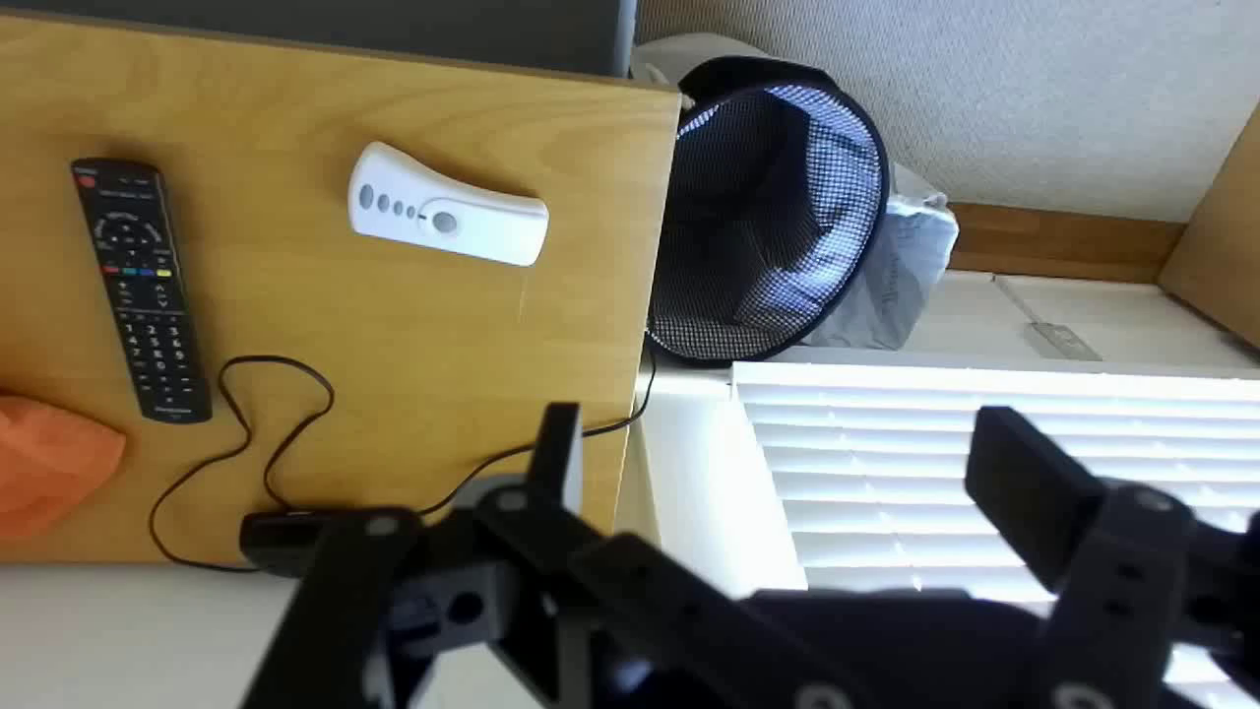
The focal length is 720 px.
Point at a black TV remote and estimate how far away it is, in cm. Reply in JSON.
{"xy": [141, 290], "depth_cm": 50.0}
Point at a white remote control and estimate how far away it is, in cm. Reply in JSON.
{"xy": [448, 205], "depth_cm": 47.7}
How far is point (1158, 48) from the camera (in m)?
1.169
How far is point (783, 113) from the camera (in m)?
0.948
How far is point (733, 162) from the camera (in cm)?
101.3
